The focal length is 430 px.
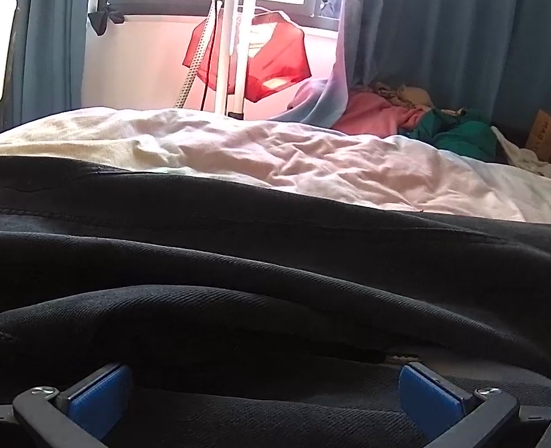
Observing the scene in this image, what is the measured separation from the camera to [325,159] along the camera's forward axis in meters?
0.542

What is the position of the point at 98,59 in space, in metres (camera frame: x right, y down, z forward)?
(-0.746, -0.717, 1.633)

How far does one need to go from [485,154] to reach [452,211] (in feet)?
2.820

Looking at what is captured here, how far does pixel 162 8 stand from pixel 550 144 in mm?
1708

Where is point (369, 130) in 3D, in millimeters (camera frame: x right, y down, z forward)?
(296, -296, 1313)

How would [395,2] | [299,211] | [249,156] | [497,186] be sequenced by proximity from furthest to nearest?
[395,2]
[497,186]
[249,156]
[299,211]

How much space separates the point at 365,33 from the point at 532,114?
0.925m

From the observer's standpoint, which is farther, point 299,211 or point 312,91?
point 312,91

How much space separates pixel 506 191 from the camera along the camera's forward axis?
0.574 meters

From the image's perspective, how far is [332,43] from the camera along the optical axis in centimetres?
154.9

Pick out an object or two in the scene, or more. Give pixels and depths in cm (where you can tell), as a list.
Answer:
- black jeans [206,254]
- bed [241,145]: 53.0 cm

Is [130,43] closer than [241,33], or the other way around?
[241,33]

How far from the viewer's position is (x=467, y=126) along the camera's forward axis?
4.000 feet

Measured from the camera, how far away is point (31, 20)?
145.9 centimetres

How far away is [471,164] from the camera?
660 millimetres

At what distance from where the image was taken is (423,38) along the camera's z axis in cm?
154.7

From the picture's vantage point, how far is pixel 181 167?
0.469m

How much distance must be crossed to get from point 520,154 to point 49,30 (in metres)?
1.875
